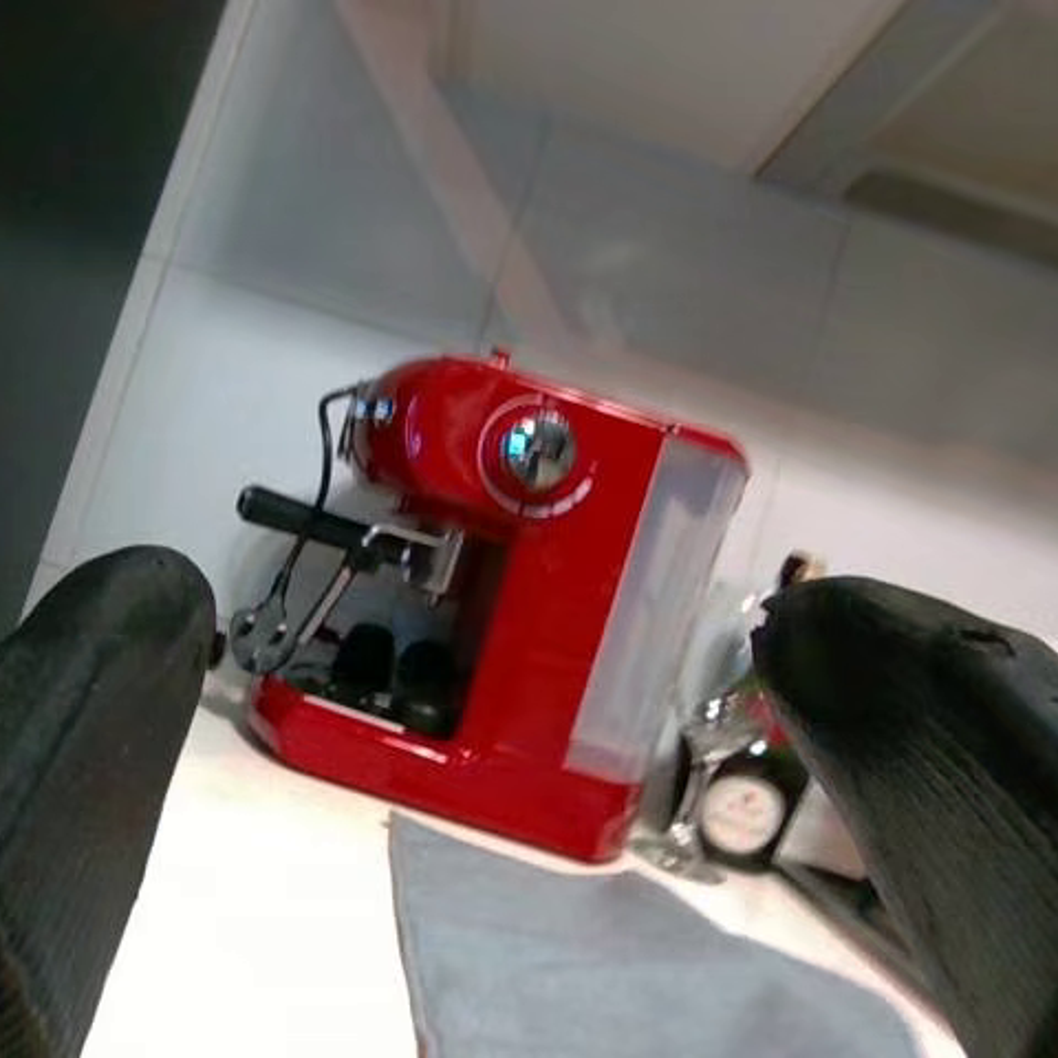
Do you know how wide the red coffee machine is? 32.0 centimetres
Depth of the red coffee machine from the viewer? 58.0 centimetres
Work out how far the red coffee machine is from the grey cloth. 28.2 centimetres
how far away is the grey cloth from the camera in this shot 34.6 centimetres
